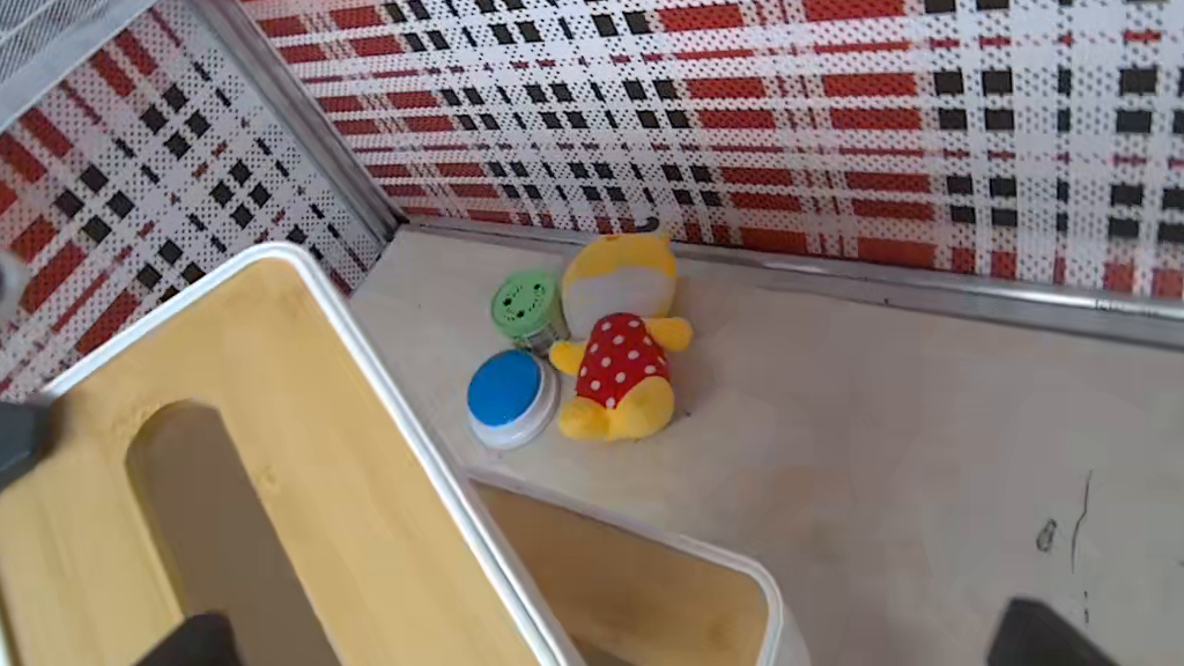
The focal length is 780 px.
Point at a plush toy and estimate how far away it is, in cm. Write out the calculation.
Location: (616, 289)
Edges: (612, 236), (629, 439)
Size in pixels = √((629 - 612)² + (439 - 236)²) = 204 px
True size ≈ 16.7 cm
Depth = focal length · true size / size in pixels = 780 · 16.7 / 204 = 63.9 cm
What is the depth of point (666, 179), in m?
0.766
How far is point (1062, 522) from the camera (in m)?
0.494
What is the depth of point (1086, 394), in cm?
54.0
